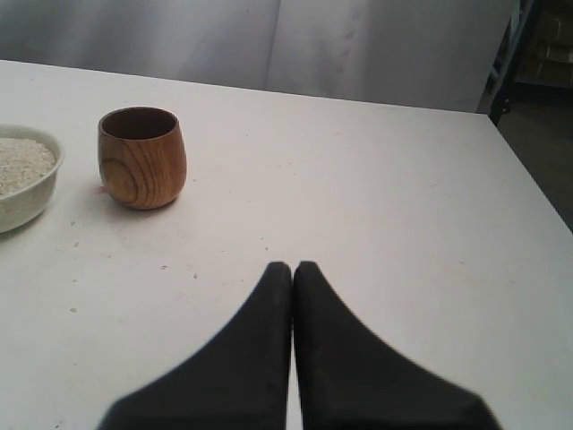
Camera-to-glossy brown wooden cup range? A rough figure will do.

Looks like 38 cm.

In the real world, how wide is the glossy brown wooden cup? A rough figure will do.

I'd put it at 8 cm.

